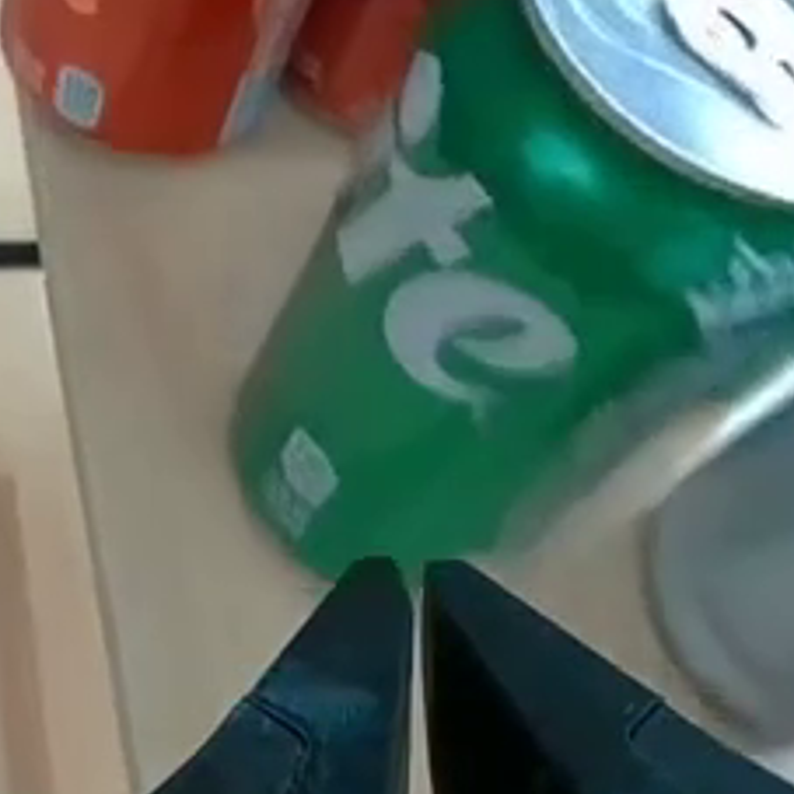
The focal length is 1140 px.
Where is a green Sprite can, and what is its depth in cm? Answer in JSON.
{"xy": [652, 124], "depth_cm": 12.9}
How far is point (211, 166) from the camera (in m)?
0.264
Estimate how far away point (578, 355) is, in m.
0.149
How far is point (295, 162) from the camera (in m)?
0.273
